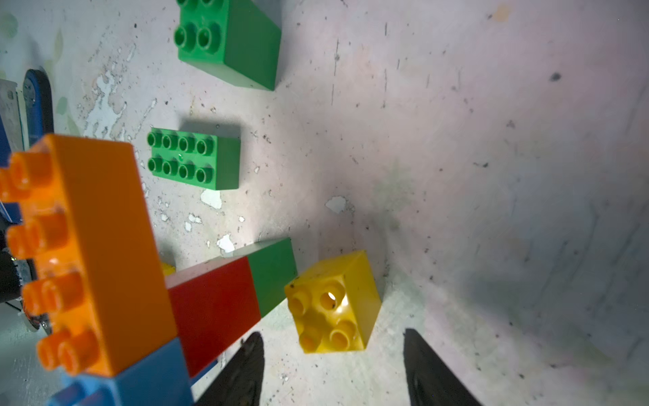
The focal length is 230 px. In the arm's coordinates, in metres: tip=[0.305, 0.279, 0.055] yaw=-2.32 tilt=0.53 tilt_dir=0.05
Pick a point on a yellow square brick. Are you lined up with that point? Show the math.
Yellow square brick: at (334, 305)
Spot straight below the gripper: (333, 334)
Gap right in the picture ≈ 0.001 m
Gap up in the picture ≈ 0.012 m
Picture right, in the arm's axes = (cos(yaw), sin(yaw)) = (cos(-2.32), sin(-2.32)) = (-0.681, -0.732)
Picture up, in the arm's axes = (-sin(yaw), cos(yaw)) = (0.732, -0.681)
Move = gap right · picture right + gap up · picture up = 0.001 · (-0.681, -0.732) + 0.012 · (0.732, -0.681) = (0.008, -0.009) m
Target = tip + move = (0.305, 0.279) + (0.008, -0.009) = (0.313, 0.270) m
Distance to move = √(0.008² + (-0.009)²) = 0.012 m
Lined up (within 0.02 m)? 0.012 < 0.02, so yes
